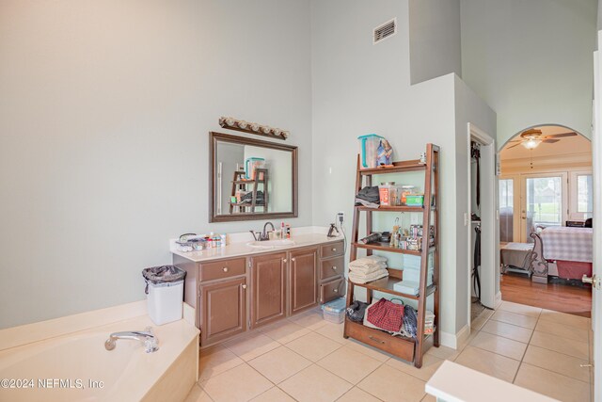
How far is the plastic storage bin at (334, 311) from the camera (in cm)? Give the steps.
Edge pixels: (340, 297), (340, 323)
Actual size: about 29.6 cm
Size in pixels = 323 - 297 = 26 px
Focal length: about 280 px
Distance from the camera = focal length * actual size / size in pixels = 280 * 29.6 / 26 = 318.8 cm
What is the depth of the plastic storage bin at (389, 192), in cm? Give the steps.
Edge pixels: (388, 182), (388, 206)
Actual size: about 23.4 cm
Size in pixels = 206 - 182 = 24 px
Distance from the camera = focal length * actual size / size in pixels = 280 * 23.4 / 24 = 273.0 cm
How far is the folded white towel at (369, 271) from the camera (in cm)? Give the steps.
Edge pixels: (349, 271), (385, 269)
Actual size: about 36.8 cm
Size in pixels = sqrt((385 - 349)^2 + (271 - 269)^2) = 36 px
Distance from the camera = focal length * actual size / size in pixels = 280 * 36.8 / 36 = 286.2 cm
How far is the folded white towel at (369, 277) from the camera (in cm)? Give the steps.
Edge pixels: (348, 278), (387, 275)
Actual size: about 39.9 cm
Size in pixels = sqrt((387 - 348)^2 + (278 - 275)^2) = 39 px
Distance from the camera = focal length * actual size / size in pixels = 280 * 39.9 / 39 = 286.5 cm
